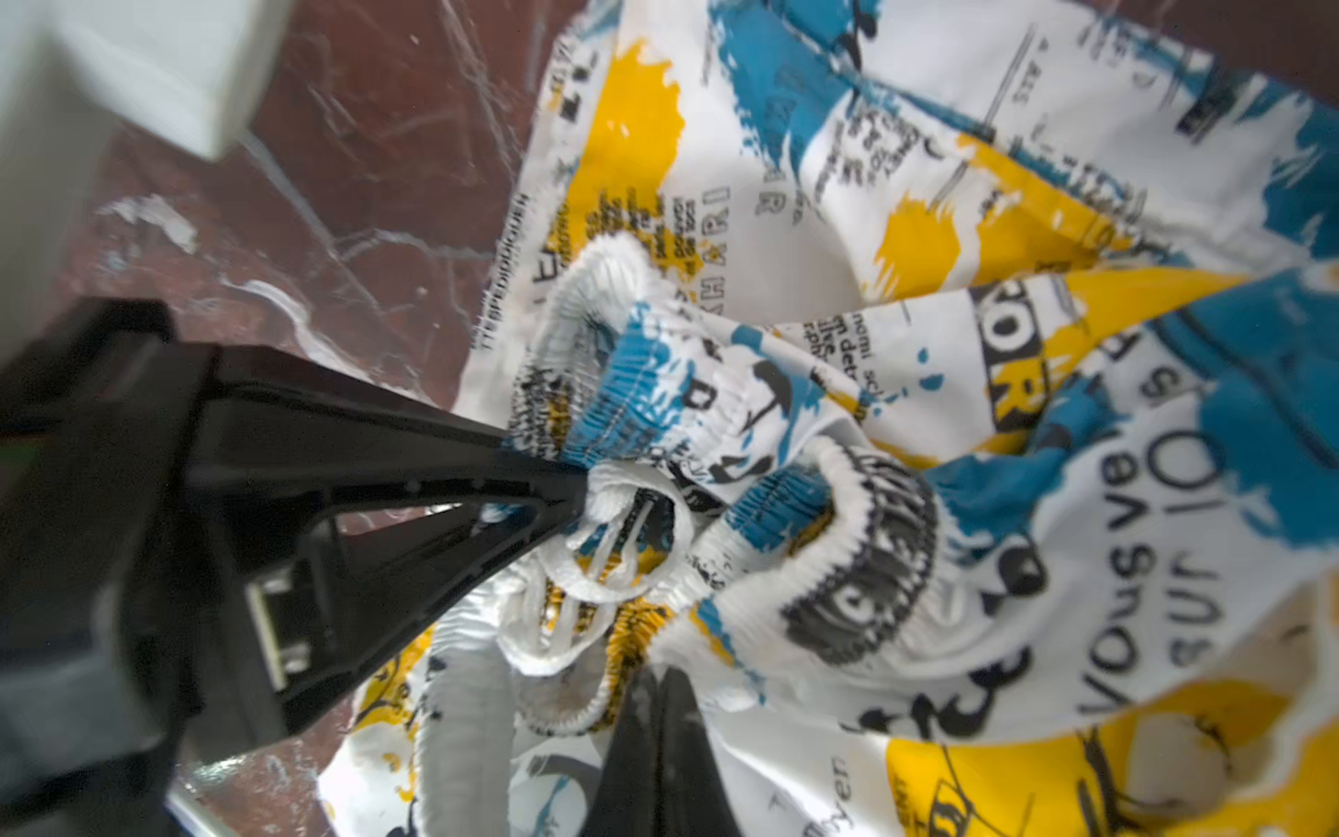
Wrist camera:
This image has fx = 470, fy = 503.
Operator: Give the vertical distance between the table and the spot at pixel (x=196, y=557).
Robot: 109 millimeters
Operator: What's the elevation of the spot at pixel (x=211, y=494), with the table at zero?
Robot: 109 millimeters
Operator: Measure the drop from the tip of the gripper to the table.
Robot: 75 millimeters
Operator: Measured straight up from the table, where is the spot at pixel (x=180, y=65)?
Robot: 118 millimeters
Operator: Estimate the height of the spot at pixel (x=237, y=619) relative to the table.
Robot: 103 millimeters
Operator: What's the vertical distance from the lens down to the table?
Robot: 161 millimeters
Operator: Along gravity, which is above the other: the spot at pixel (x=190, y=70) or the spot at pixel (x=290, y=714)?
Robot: The spot at pixel (x=190, y=70)
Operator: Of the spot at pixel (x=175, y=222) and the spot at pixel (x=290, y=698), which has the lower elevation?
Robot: The spot at pixel (x=175, y=222)
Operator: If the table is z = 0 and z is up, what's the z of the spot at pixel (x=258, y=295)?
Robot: 0 millimeters
